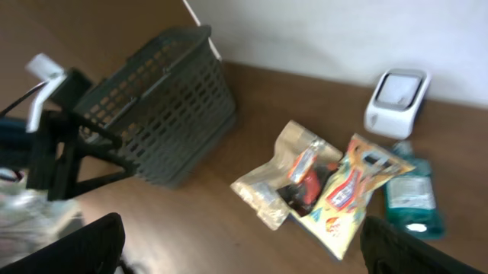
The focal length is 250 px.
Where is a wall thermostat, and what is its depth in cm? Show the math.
Location: (400, 90)
Opposite edges: (383, 135), (407, 69)
Apparent size = sqrt((407 - 383)^2 + (135 - 69)^2) = 70 px
Physical size: about 14.4 cm
Depth = focal length * physical size / apparent size = 250 * 14.4 / 70 = 51.4 cm
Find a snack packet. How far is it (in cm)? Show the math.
Location: (371, 166)
Opposite edges: (315, 236), (383, 149)
Apparent size = sqrt((383 - 315)^2 + (236 - 149)^2) = 110 px
Physical size: about 20.2 cm
Depth = focal length * physical size / apparent size = 250 * 20.2 / 110 = 45.9 cm
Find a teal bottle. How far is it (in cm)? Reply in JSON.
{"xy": [412, 212], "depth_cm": 39.2}
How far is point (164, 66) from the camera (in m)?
0.844
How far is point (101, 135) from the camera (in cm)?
36.3
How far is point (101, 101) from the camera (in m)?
0.724
